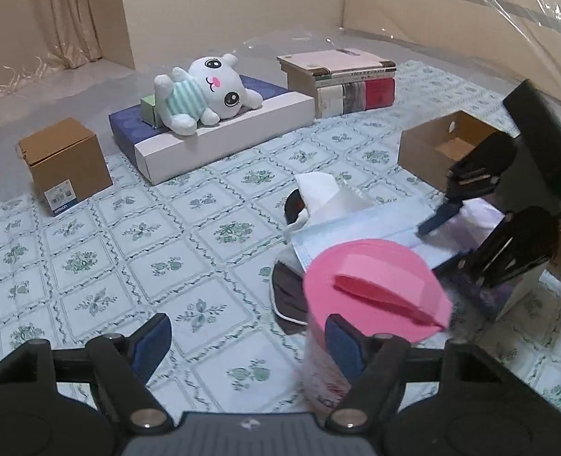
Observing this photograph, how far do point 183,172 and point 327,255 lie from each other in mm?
396

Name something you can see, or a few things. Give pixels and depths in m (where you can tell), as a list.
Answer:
- open cardboard box (442, 152)
- white plush toy (203, 92): 0.534 m
- mask (364, 230)
- closed brown carton (65, 171): 0.466 m
- pink-lidded cup (374, 290): 0.196 m
- patterned tablecloth (74, 267): 0.395 m

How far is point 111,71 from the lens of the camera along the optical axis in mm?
1264

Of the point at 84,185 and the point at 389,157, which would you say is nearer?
the point at 84,185

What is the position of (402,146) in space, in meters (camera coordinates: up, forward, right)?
(0.136, 0.541, 0.206)

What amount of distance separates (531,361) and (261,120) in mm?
565

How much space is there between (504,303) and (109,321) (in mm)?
425

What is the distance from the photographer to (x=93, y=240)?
0.436 meters

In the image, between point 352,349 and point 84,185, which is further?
point 84,185

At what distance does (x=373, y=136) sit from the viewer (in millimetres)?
647

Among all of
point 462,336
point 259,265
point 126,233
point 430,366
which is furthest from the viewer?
point 126,233

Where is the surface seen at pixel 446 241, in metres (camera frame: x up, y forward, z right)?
(-0.013, 0.330, 0.174)

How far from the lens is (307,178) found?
1.440 feet

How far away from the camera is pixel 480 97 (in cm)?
89.8

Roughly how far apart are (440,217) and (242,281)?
22.7 cm

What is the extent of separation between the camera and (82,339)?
313 millimetres

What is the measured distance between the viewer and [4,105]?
1189mm

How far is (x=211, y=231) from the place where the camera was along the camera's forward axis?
44.9 centimetres
